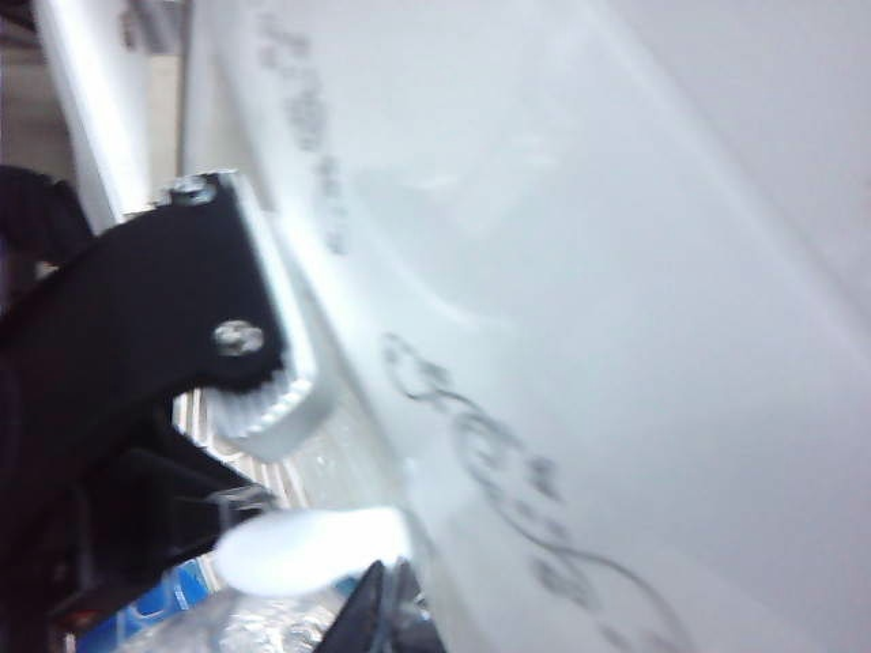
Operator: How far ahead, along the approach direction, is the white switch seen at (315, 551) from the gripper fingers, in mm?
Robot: The white switch seen at (315, 551) is 36 mm ahead.
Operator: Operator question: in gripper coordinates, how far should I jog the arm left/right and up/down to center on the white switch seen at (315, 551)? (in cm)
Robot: The sideways and vertical offset from the gripper's axis to the white switch seen at (315, 551) is 2.3 cm to the left and 4.2 cm down.
